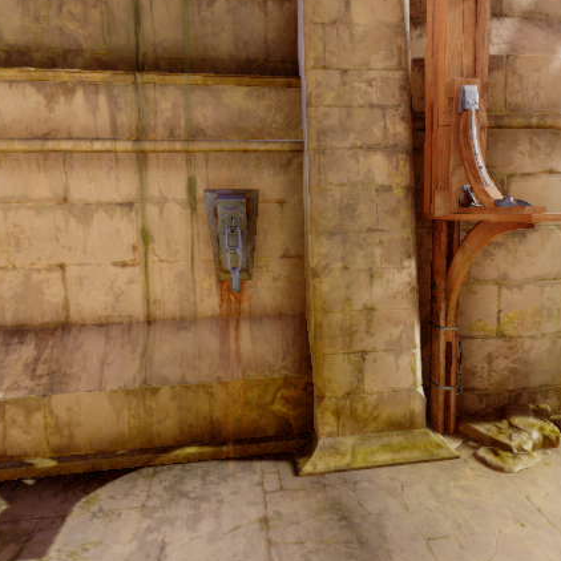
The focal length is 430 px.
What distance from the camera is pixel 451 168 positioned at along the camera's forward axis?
383 cm

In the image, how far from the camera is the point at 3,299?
4.42m

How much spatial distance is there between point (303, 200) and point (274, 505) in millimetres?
2882

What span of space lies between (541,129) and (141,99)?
4.16 metres

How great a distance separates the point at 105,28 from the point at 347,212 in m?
3.07

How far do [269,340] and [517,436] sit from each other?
2.66 meters

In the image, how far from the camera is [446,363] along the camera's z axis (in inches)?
181

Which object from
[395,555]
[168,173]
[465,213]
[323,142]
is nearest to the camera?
[395,555]

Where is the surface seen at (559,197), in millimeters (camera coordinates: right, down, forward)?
(3069, -917, 4456)

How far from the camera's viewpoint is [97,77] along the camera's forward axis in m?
4.14

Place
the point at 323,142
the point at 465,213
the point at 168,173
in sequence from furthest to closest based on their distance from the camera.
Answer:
1. the point at 168,173
2. the point at 323,142
3. the point at 465,213

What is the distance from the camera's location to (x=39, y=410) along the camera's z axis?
421 centimetres

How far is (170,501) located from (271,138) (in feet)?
11.5

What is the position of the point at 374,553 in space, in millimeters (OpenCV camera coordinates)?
(675, 1925, 3095)

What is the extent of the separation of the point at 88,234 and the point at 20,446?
6.83 ft

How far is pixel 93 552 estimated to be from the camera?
327 cm

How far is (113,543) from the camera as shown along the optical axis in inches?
132

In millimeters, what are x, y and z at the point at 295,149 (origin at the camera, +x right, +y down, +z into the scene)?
(168, -1354, 4301)

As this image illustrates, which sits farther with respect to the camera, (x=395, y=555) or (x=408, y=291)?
(x=408, y=291)

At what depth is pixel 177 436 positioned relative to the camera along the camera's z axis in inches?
172

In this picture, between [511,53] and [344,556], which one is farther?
[511,53]

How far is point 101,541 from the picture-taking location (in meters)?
3.37
